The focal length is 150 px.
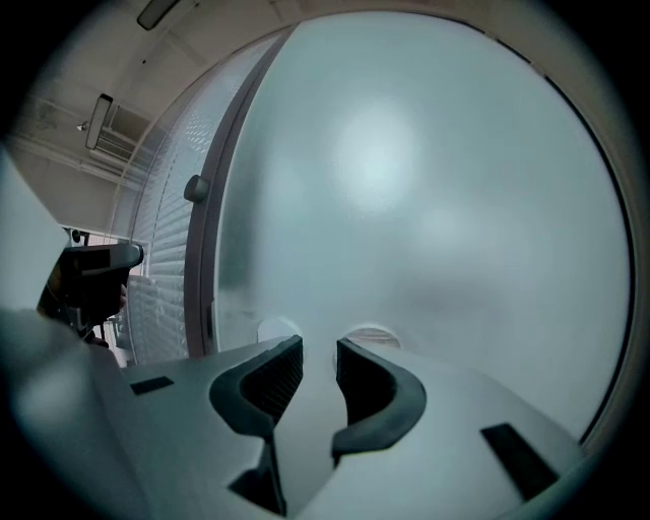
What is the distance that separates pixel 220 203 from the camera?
0.136m

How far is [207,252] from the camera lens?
0.422ft

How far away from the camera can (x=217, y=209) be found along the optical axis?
134 mm

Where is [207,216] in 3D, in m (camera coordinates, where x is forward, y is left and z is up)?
(0.132, 0.119, 0.045)

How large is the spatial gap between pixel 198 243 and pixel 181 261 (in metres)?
0.107

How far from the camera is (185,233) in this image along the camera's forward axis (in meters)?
0.186

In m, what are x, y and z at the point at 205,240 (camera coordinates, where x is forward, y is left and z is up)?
(0.129, 0.117, 0.020)

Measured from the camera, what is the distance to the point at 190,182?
0.417 feet

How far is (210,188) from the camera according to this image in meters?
0.136

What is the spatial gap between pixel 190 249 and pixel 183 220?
109 millimetres

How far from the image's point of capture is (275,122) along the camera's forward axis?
17.3cm

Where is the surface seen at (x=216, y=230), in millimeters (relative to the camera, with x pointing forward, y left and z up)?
(133, 106, 30)

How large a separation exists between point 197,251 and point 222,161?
10.5 cm

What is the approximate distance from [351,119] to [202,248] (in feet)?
0.741

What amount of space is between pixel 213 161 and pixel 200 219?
0.075 meters

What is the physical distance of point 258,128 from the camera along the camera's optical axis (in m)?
0.178

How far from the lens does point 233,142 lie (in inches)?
5.62
